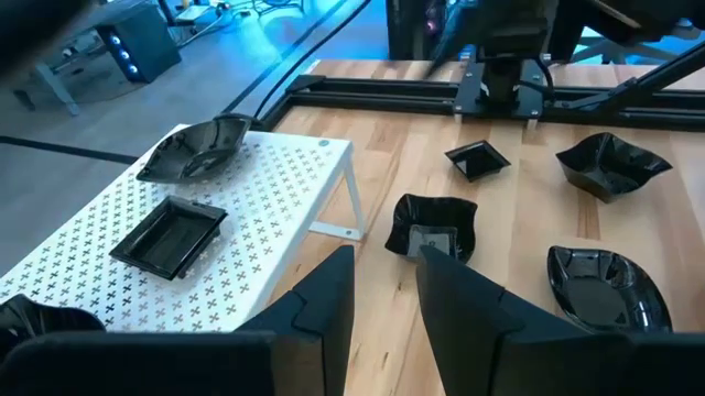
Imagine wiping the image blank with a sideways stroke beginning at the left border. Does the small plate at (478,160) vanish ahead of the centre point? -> no
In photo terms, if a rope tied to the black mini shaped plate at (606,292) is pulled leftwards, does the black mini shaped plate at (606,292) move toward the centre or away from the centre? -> toward the centre
